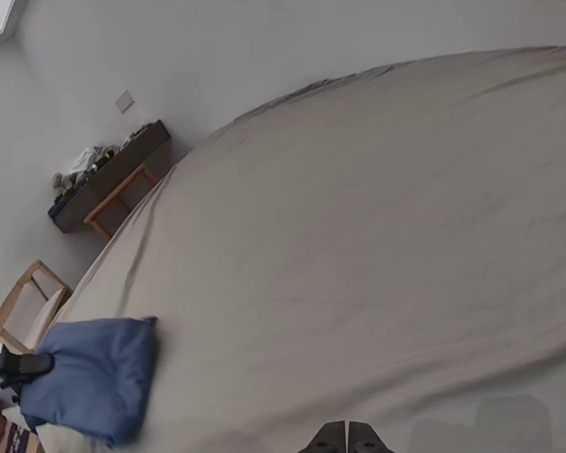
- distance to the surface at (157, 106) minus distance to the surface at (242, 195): 1.03 m.
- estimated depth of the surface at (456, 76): 0.70 m.
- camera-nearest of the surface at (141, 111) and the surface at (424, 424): The surface at (424, 424).
